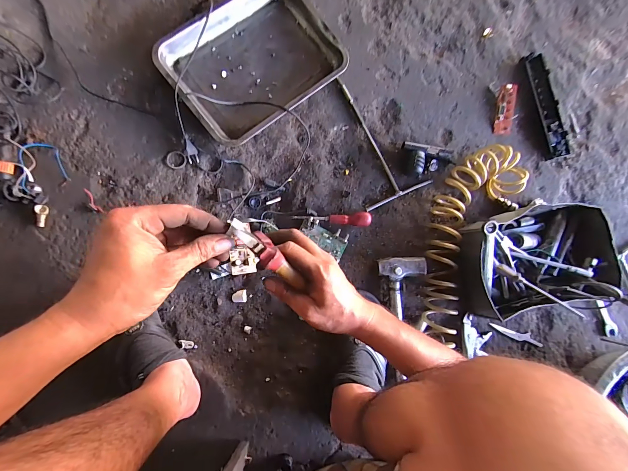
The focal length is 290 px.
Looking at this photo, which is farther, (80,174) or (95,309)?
(80,174)

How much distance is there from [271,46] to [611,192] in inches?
36.14

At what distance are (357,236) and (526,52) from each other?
0.652m

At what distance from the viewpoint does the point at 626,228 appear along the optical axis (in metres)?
0.748

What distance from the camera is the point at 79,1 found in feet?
2.005

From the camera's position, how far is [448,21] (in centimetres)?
72.0

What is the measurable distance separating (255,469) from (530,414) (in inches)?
24.96

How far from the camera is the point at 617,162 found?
74.4 centimetres

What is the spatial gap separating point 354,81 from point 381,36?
0.142 m

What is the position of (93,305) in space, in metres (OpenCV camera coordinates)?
(-0.170, 0.054, 0.223)

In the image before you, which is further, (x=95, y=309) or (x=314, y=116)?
(x=314, y=116)

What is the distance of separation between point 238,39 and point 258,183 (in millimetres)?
324

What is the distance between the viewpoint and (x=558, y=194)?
2.391 feet

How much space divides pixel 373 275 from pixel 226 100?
1.677ft

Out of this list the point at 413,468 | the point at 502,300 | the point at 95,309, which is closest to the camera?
the point at 413,468

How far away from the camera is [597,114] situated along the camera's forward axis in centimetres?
74.8

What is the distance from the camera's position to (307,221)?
630mm

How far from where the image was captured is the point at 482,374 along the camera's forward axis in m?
0.188

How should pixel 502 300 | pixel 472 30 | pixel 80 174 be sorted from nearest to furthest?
pixel 80 174, pixel 502 300, pixel 472 30

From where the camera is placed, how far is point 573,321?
70.6 cm

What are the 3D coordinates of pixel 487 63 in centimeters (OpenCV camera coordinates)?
(43.4, -43.0, 72.4)

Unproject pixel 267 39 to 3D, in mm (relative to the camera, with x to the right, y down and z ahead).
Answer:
(-106, -444, 657)

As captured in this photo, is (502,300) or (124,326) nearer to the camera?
(124,326)
